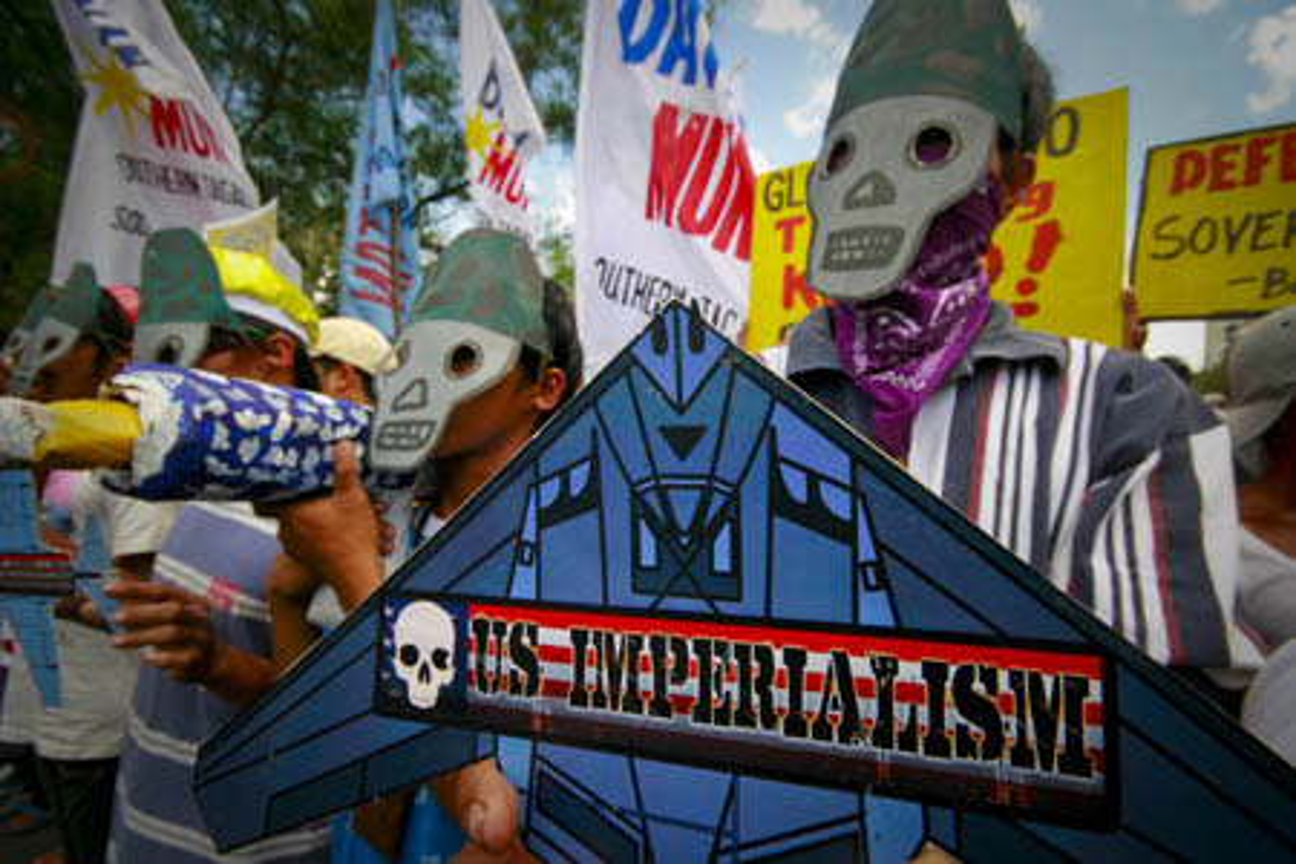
the sign with black lettering located at column 767, row 701 vs the striped shirt located at column 1075, row 476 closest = sign with black lettering
the gray mask located at column 891, row 188 vs the paper mache mask located at column 456, row 344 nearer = gray mask
physical length of the sign with black lettering located at column 767, row 701 (centimetres) = 47.0
